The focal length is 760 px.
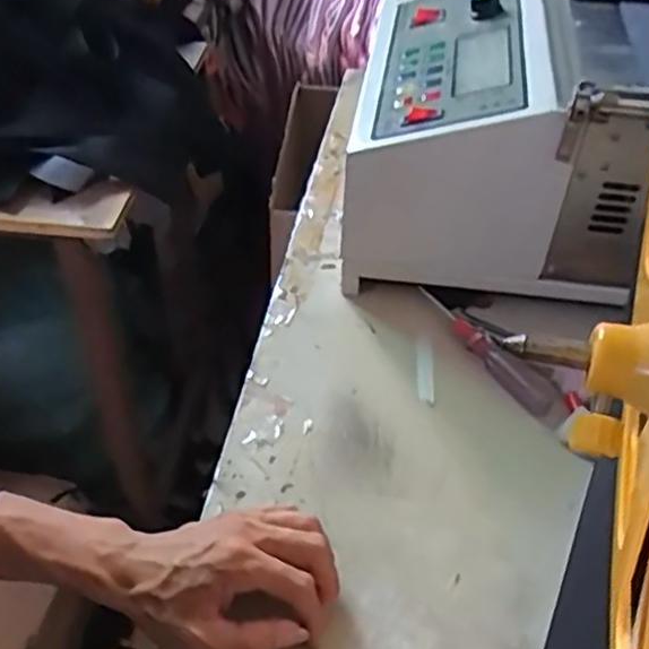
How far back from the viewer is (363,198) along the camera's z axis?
575mm

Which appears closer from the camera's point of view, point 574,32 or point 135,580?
point 135,580

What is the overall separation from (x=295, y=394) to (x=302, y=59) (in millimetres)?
1249

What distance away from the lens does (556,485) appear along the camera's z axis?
1.632 ft

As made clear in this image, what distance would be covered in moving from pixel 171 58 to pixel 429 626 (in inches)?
36.45

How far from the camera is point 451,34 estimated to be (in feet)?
2.175

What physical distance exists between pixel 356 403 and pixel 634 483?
0.224 m

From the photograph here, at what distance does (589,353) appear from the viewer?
0.850 ft

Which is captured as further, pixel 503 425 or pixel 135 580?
pixel 503 425

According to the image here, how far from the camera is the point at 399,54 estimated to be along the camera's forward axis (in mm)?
672

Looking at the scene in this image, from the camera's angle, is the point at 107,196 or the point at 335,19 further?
the point at 335,19

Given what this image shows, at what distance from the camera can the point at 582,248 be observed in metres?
0.596

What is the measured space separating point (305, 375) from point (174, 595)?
0.219m

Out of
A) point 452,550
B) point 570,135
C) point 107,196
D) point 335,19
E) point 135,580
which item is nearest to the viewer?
point 135,580

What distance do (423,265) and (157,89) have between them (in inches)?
22.79

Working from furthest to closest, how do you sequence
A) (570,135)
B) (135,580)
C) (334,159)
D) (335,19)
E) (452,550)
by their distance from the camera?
(335,19)
(334,159)
(570,135)
(452,550)
(135,580)

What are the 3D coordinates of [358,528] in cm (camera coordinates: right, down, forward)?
(2.2, 13.0, 47.7)

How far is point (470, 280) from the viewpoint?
62.0cm

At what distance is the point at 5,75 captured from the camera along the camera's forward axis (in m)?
0.970

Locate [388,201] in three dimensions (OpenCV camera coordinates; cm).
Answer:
(4.7, -8.9, 57.2)

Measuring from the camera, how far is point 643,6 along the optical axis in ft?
2.156

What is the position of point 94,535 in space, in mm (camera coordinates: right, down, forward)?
(-134, 123, 428)

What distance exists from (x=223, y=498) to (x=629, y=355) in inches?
12.28
